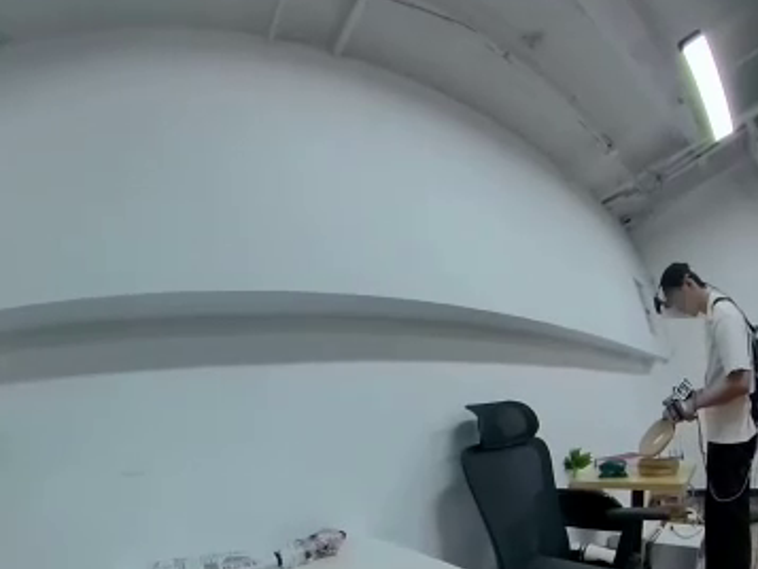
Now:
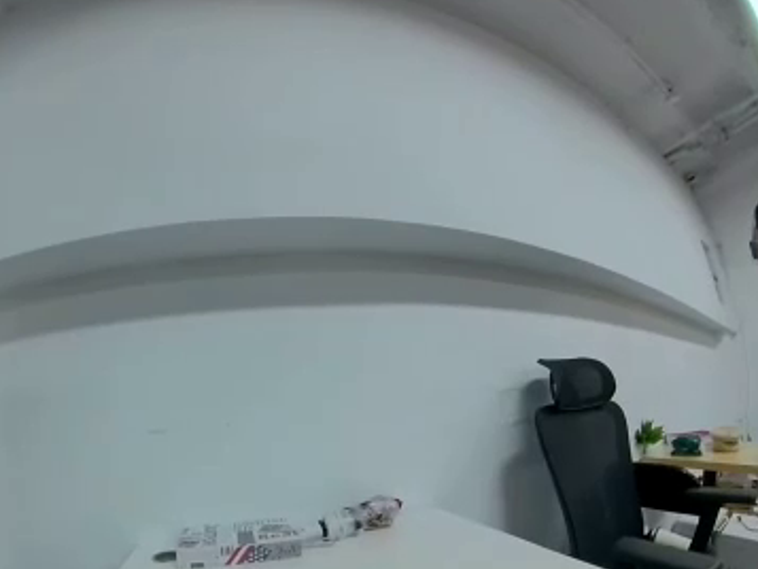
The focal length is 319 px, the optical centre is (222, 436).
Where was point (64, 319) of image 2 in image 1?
[45, 367]
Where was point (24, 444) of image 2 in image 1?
[4, 484]
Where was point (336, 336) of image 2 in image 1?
[289, 390]
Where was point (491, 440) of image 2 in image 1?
[425, 476]
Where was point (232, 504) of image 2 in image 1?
[196, 538]
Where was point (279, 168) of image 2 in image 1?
[245, 243]
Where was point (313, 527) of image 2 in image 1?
[269, 558]
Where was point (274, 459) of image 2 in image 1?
[235, 498]
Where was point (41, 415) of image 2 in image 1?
[21, 456]
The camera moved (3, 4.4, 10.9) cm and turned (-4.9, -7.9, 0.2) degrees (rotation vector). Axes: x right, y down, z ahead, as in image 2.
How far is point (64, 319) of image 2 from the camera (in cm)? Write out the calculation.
Match in image 1: (45, 367)
Lens distortion: too large to triangulate
Depth ~ 78.3 cm
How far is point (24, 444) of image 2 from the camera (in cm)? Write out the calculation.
Match in image 1: (4, 484)
Lens distortion: too large to triangulate
Depth ~ 78.2 cm
